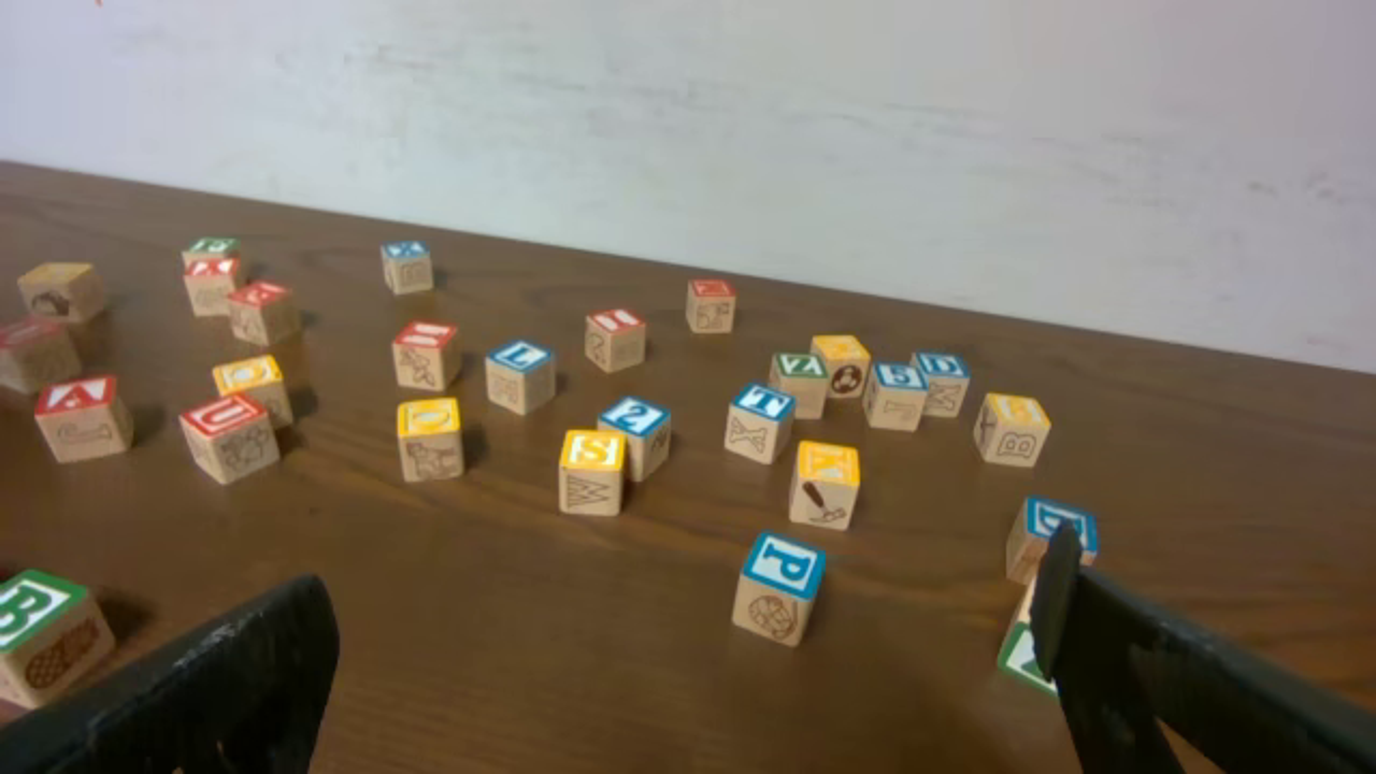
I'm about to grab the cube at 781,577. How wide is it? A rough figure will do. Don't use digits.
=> three centimetres
